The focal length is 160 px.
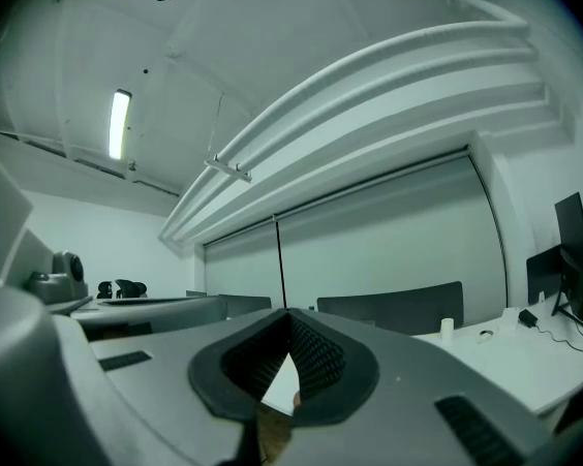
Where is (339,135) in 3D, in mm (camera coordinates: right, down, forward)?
(338, -685, 965)

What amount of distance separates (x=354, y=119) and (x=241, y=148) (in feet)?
2.676

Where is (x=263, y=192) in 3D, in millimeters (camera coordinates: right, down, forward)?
(-292, -415, 1553)

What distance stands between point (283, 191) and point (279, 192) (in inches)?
1.89

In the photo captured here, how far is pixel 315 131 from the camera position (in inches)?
43.07

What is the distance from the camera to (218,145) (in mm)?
2150

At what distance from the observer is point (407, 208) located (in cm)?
92.4

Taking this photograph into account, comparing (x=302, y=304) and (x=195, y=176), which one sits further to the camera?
(x=195, y=176)

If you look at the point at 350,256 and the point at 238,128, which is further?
the point at 238,128

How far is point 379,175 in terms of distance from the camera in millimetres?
1046

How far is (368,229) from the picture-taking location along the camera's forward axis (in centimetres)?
107.7

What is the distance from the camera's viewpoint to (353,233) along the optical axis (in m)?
1.146

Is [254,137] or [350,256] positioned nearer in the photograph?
[254,137]

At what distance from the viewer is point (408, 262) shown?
0.877m

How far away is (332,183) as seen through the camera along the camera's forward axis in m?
1.148

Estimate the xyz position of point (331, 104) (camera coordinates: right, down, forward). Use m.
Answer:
(0.226, -0.731, 0.724)

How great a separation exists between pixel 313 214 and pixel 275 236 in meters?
0.485

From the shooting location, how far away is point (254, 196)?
1.607 meters

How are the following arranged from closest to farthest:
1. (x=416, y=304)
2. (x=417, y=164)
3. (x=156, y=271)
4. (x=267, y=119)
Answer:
1. (x=416, y=304)
2. (x=267, y=119)
3. (x=417, y=164)
4. (x=156, y=271)

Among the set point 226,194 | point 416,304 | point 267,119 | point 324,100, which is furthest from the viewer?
point 226,194

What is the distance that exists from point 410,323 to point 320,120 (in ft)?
4.088

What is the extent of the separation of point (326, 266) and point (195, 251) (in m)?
2.320

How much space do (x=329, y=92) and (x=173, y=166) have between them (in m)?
3.023
